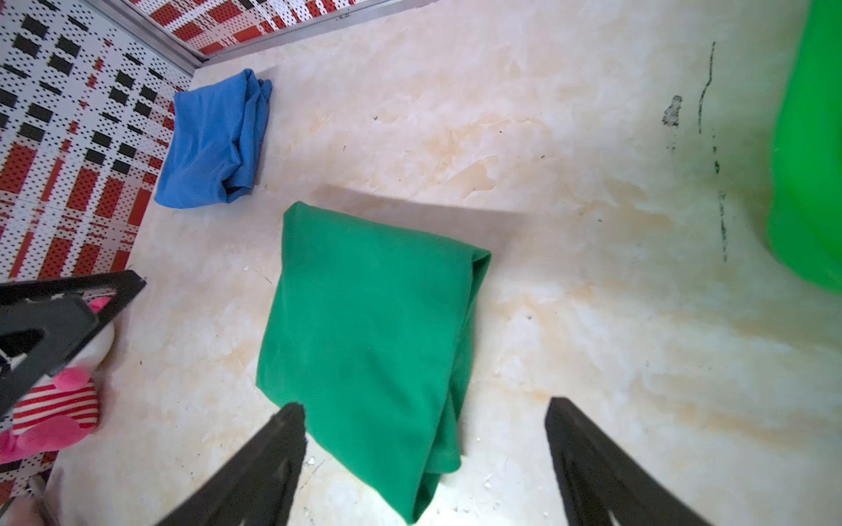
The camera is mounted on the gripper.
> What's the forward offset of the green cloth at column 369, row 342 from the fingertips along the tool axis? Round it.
0.11 metres
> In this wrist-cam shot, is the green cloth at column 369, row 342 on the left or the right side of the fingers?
left
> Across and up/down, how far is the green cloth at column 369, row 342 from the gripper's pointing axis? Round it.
0.04 metres left; 0.07 metres down
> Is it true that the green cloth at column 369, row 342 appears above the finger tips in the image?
yes
